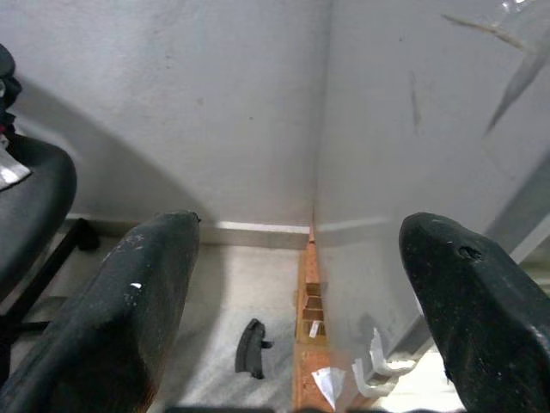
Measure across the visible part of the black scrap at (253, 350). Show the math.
Actual size ≈ 10.9 cm
Edge pixels: (248, 371), (261, 322)
Size in the image = √((261 − 248)² + (371 − 322)²) = 51 px
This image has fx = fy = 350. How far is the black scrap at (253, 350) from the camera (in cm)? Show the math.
Distance from the camera = focal length × actual size / size in the image = 350 × 10.9 / 51 = 74.8 cm
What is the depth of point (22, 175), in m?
0.47
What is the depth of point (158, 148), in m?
0.72
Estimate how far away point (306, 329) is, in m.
0.79
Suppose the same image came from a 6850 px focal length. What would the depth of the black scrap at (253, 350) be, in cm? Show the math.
Distance from the camera = focal length × actual size / size in the image = 6850 × 10.9 / 51 = 1464.0 cm
